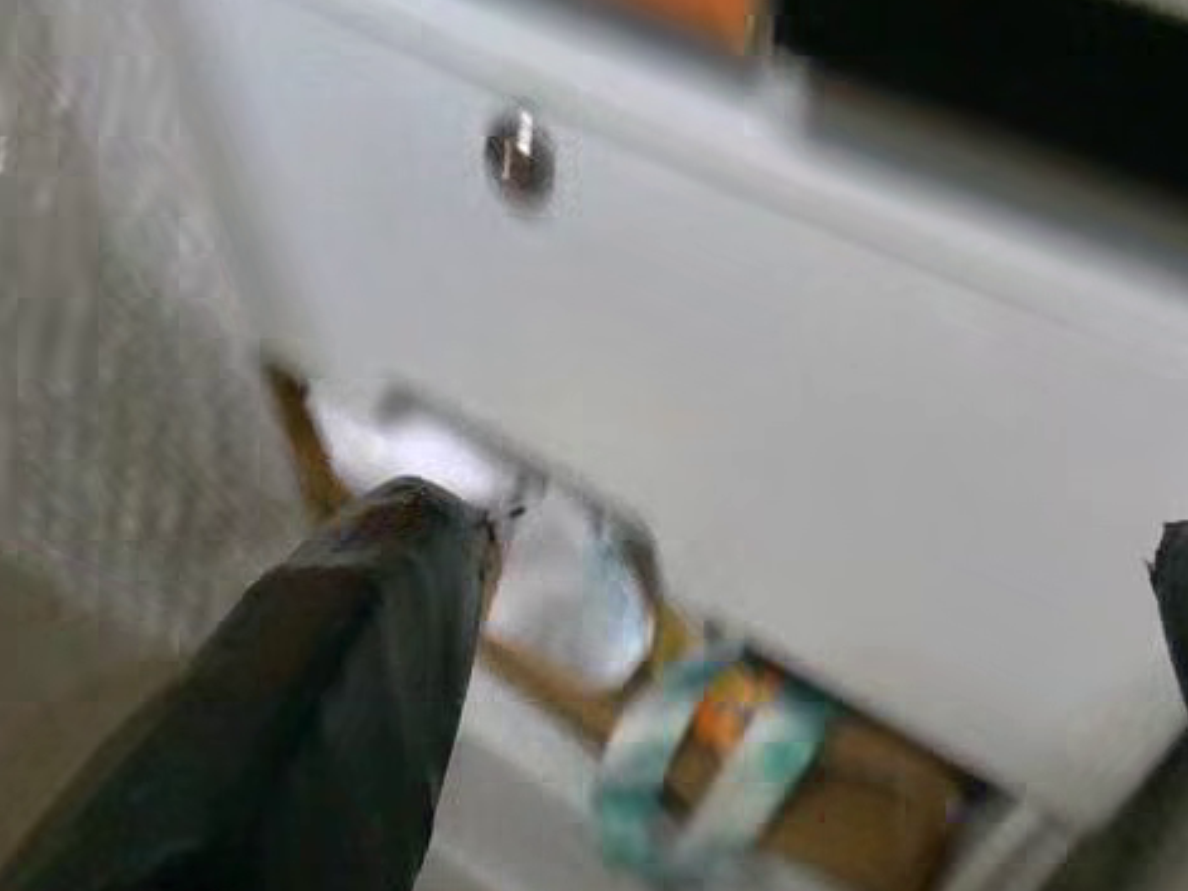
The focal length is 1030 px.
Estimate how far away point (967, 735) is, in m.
0.304
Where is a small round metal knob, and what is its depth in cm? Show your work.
Position in the image: (523, 155)
Opposite edges: (520, 107), (520, 208)
Span in pixels = 208 - 107 = 101 px
True span: about 2.6 cm
Depth = focal length * true span / span in pixels = 1030 * 2.6 / 101 = 26.5 cm
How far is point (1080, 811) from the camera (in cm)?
30.0
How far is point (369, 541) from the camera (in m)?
0.080
